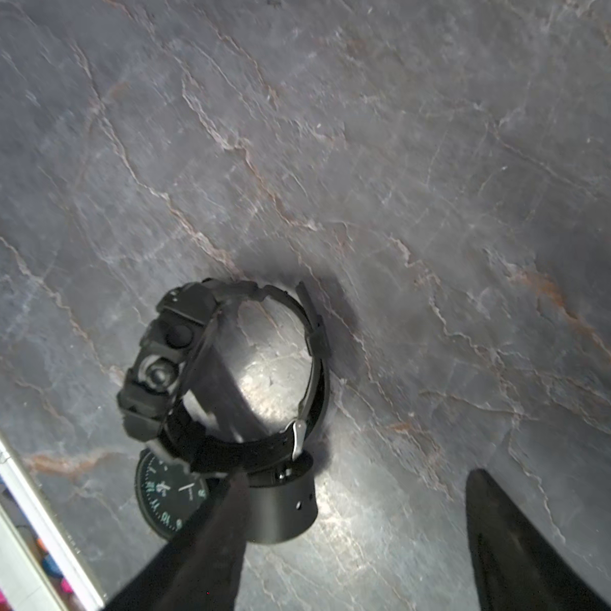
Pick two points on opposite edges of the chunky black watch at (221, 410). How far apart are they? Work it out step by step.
Physical size ≈ 6.8 cm
Edges: (118, 405), (323, 415)
Size in the image = √((323 - 118)² + (415 - 405)²) = 205 px
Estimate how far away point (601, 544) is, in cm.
15.3
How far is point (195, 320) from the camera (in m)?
0.115
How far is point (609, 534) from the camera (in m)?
0.153
